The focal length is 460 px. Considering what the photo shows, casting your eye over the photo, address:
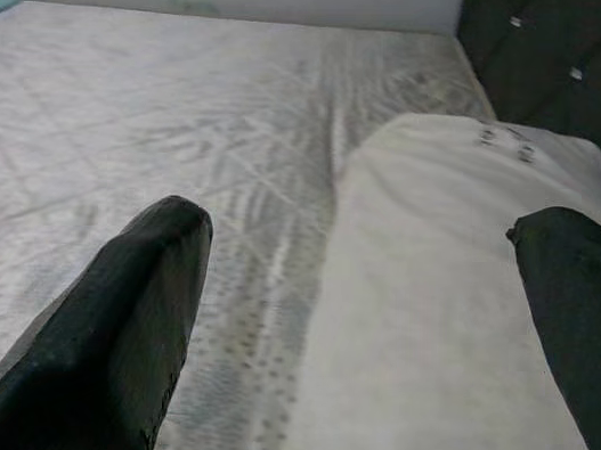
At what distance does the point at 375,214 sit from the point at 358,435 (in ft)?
0.738

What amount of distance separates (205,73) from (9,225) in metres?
0.545

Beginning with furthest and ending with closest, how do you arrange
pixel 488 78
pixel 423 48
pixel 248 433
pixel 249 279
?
1. pixel 423 48
2. pixel 488 78
3. pixel 249 279
4. pixel 248 433

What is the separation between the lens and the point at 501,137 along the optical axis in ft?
1.785

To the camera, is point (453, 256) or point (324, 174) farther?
point (324, 174)

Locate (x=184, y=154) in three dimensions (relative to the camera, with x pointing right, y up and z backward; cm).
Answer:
(-19.7, 12.1, -79.6)

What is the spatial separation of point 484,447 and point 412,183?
0.912 feet

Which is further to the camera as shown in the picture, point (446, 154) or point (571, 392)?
point (446, 154)

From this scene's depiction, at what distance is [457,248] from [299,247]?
276 mm

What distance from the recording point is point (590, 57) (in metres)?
0.604

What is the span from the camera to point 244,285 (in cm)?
58.7

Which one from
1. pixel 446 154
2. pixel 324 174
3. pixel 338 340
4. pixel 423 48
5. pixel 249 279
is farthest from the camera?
pixel 423 48

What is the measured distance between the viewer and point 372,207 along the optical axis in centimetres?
49.2

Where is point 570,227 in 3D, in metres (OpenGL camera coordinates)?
(0.051, 0.000, -0.084)

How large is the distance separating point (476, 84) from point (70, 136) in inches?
33.08

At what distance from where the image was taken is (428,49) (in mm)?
1165

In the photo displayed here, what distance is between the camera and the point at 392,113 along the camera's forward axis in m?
0.922

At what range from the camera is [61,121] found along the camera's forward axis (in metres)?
0.870

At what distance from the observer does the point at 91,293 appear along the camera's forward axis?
0.066 m

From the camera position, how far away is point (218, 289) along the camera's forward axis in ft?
1.904

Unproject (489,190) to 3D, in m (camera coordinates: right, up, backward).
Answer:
(0.192, 0.035, -0.458)

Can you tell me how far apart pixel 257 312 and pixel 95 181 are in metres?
0.361

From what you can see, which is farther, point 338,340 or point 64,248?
point 64,248
